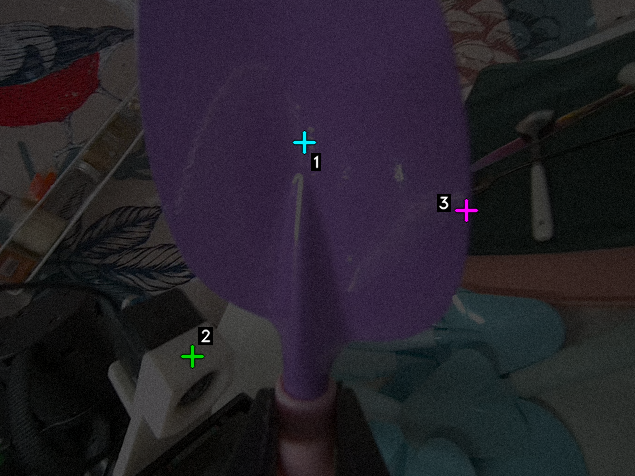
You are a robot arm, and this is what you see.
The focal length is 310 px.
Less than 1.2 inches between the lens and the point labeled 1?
No
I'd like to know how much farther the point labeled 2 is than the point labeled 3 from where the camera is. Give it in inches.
Just about 2.8 inches.
